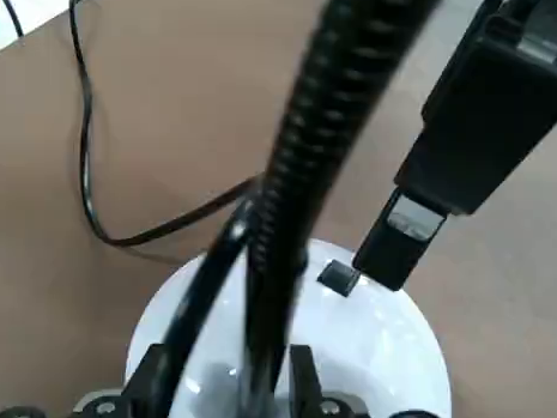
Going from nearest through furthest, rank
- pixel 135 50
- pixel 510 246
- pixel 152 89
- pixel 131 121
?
pixel 510 246
pixel 131 121
pixel 152 89
pixel 135 50

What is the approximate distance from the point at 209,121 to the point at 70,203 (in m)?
0.11

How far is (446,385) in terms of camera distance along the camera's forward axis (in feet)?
0.69

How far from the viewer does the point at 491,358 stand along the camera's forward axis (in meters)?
0.23

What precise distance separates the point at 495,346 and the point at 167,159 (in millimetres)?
208

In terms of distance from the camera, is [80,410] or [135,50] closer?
[80,410]

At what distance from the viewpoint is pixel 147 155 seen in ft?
0.94

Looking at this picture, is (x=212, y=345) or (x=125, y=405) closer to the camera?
(x=125, y=405)

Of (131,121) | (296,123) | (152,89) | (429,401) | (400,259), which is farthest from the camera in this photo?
(152,89)

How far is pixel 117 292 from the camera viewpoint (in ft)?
0.73

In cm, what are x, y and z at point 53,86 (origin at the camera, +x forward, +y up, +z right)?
(31.7, 8.5, -15.7)

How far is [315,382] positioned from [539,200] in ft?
0.79

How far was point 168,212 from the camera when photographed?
259 mm

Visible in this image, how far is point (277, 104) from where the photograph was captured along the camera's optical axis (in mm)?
333

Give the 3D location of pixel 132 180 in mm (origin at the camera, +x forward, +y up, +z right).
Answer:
(271, 17, -86)

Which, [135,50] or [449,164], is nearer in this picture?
[449,164]

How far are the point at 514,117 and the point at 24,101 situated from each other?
30.4cm

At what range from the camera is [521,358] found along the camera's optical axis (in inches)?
8.98

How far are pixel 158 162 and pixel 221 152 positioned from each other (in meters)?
0.04

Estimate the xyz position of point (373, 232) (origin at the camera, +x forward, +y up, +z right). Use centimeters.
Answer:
(16.1, -0.8, 3.2)

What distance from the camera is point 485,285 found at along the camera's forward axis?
253mm

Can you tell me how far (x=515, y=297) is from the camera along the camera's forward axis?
0.25 metres

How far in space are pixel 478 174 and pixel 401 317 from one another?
12.6cm
